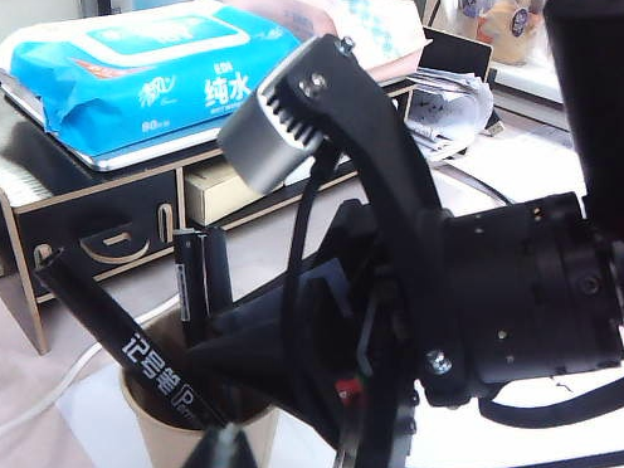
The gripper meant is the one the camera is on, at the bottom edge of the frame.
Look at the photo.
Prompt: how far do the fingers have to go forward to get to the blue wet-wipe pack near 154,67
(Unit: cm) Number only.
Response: 29.2

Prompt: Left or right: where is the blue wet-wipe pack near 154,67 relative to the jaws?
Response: left

